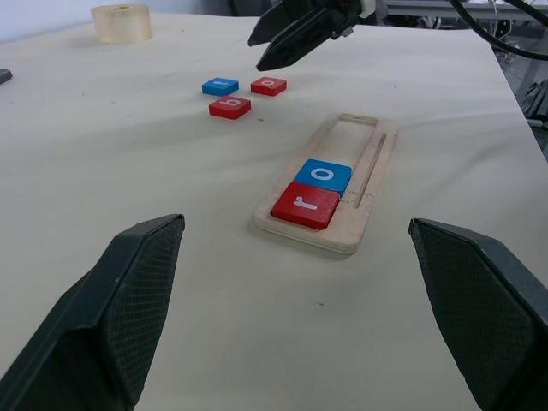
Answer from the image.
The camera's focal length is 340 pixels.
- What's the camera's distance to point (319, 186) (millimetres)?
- 201 millimetres
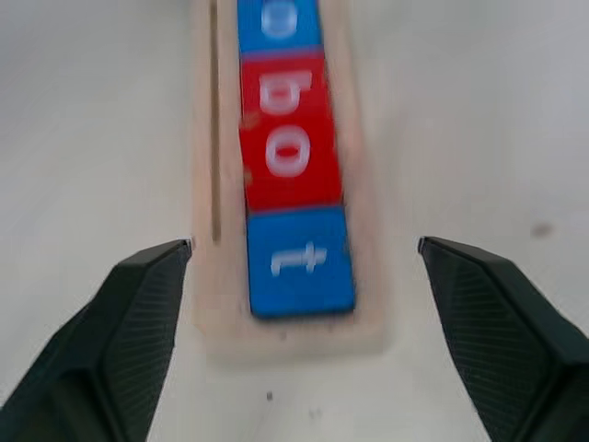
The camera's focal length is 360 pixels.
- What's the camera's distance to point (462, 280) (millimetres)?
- 80 millimetres
